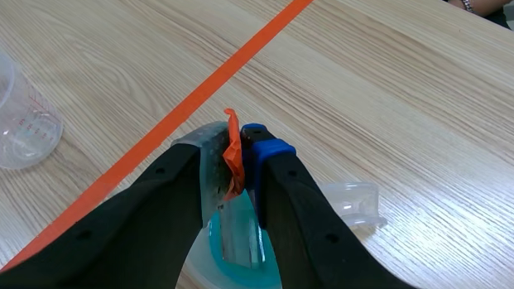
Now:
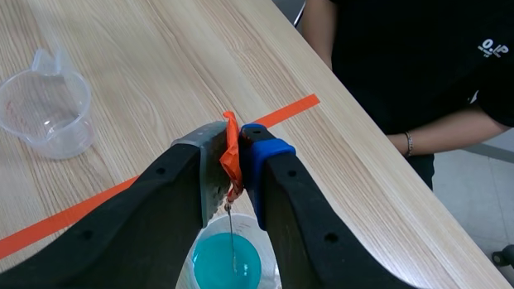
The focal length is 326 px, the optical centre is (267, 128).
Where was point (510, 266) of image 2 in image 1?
out of view
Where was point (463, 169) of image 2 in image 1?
out of view
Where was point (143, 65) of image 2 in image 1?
[99, 33]
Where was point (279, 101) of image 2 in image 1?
[272, 8]
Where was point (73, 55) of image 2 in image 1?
[20, 53]
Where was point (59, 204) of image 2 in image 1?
[44, 218]
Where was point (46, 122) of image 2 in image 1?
[6, 132]
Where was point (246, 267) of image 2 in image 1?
hidden
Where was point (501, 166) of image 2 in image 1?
out of view
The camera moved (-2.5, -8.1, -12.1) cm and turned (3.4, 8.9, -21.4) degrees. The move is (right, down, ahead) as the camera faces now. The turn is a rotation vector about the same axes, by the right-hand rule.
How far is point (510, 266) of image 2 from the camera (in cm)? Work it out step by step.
In image 1: out of view, so can't triangulate
Depth ≈ 127.3 cm
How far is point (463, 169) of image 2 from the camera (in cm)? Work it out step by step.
In image 1: out of view, so can't triangulate
Depth ≈ 148.4 cm
